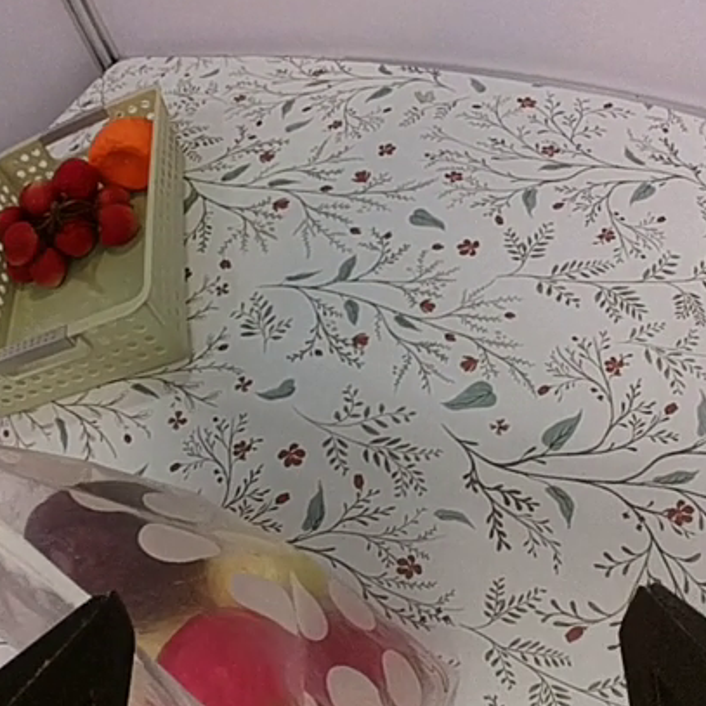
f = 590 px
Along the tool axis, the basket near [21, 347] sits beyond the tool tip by 0.26 m.
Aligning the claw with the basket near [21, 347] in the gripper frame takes 0.24 m left and 0.08 m down.
